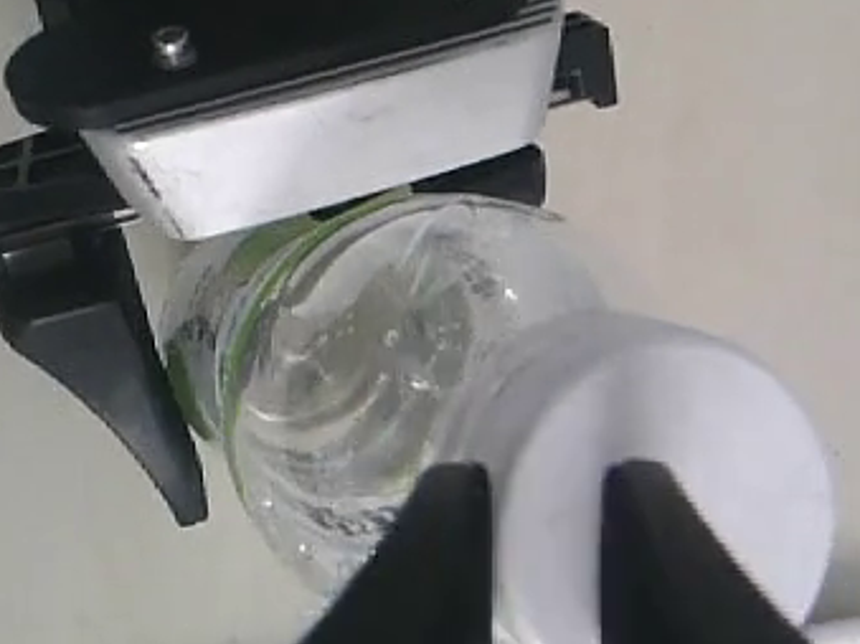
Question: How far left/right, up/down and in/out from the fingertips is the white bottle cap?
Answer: 0.004 meters to the right / 0.018 meters up / 0.001 meters forward

